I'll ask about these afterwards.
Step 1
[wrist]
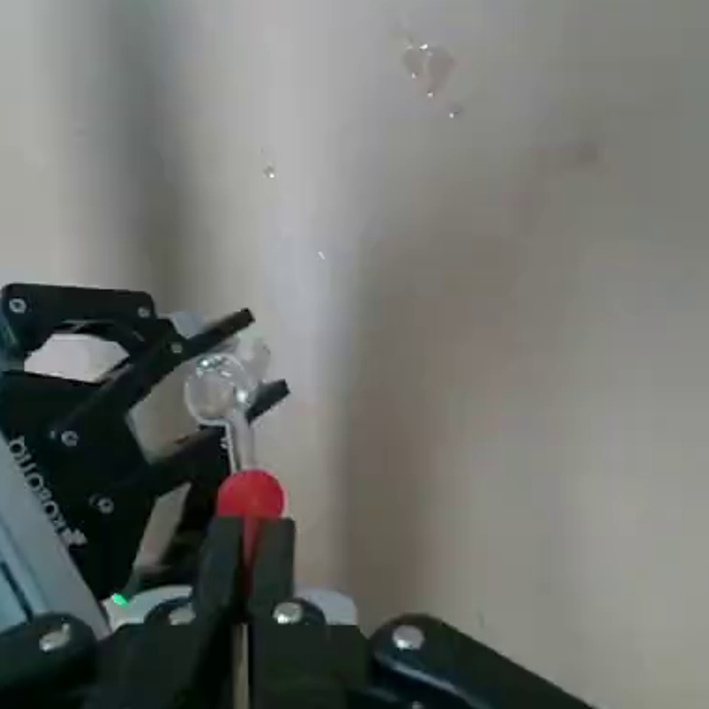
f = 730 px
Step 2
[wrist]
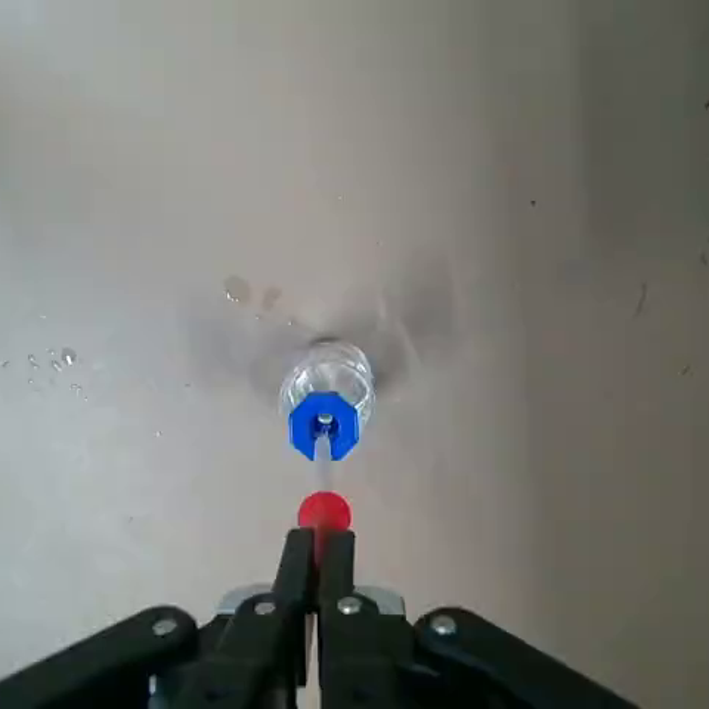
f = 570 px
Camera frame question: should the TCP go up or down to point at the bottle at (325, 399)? It's up.
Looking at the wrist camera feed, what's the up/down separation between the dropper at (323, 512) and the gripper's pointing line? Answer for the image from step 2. I'd say 9 mm up.
